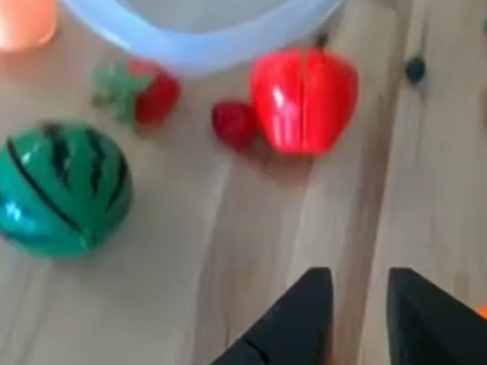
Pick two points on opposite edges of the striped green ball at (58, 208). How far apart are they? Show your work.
Physical span ≈ 5.7 cm
Edges: (58, 123), (58, 255)
Span in pixels = 255 - 123 = 132 px
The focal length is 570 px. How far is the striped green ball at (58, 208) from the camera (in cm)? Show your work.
Distance = focal length * physical span / span in pixels = 570 * 5.7 / 132 = 24.6 cm
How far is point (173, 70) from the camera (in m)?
0.322
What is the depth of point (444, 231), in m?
0.325
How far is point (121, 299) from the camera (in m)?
0.275
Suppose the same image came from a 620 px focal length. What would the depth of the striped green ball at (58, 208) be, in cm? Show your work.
Distance = focal length * physical span / span in pixels = 620 * 5.7 / 132 = 26.8 cm
